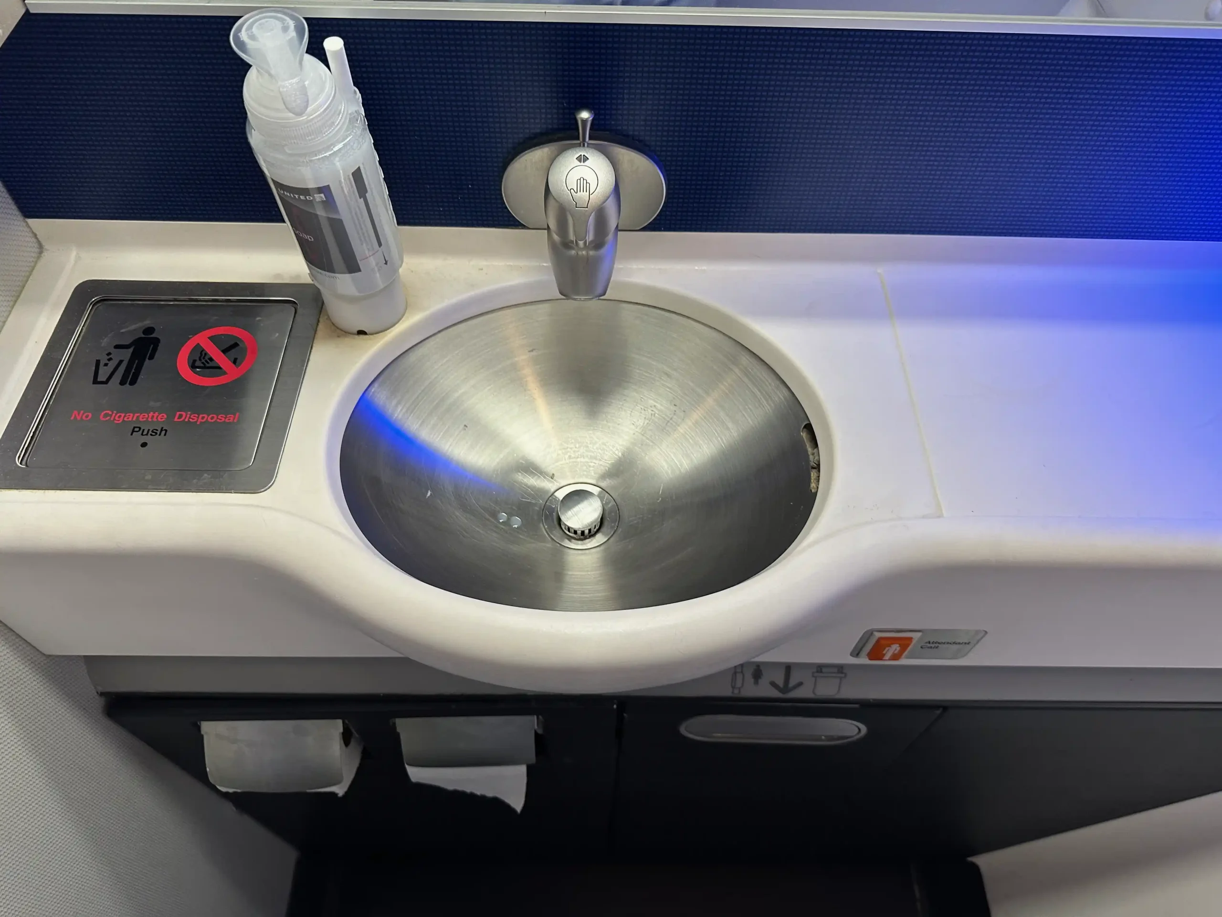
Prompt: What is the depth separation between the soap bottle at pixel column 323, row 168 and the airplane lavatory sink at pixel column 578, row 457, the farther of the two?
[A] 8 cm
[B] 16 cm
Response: B

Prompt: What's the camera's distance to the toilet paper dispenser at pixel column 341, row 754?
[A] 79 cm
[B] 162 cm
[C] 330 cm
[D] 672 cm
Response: A

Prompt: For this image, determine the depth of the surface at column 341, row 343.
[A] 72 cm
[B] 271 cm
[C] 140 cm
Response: A

